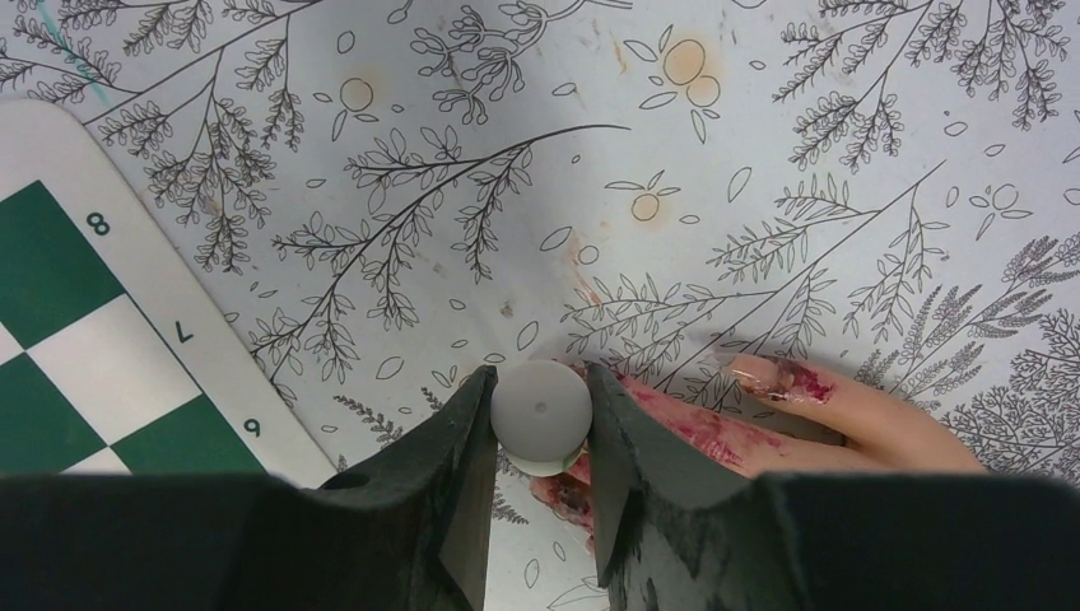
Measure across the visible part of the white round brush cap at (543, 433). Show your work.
True size ≈ 2.6 cm
Edges: (533, 361), (550, 474)
Apparent size = √((550 - 533)² + (474 - 361)²) = 114 px
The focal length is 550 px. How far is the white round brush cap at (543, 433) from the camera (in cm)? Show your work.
Distance = focal length × true size / apparent size = 550 × 2.6 / 114 = 12.5 cm
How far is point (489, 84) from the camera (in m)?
0.156
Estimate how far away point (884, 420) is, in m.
0.167
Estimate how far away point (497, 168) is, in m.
0.162
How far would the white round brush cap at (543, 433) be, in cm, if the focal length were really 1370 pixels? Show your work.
Distance = focal length × true size / apparent size = 1370 × 2.6 / 114 = 31.2 cm
